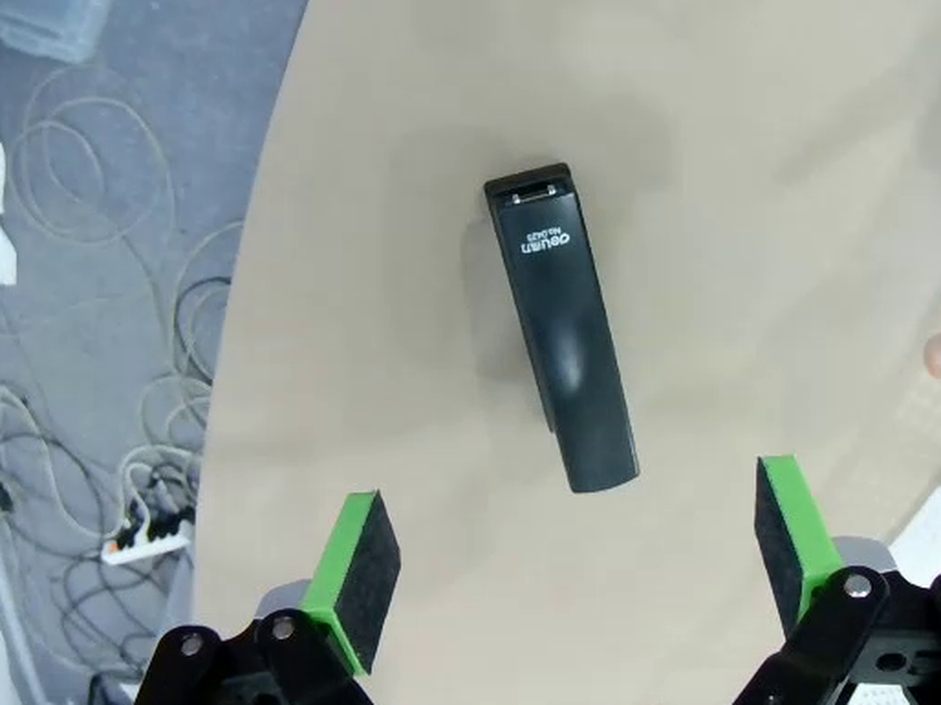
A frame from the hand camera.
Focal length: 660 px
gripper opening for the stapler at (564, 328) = 3 centimetres
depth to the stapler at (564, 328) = 22 centimetres
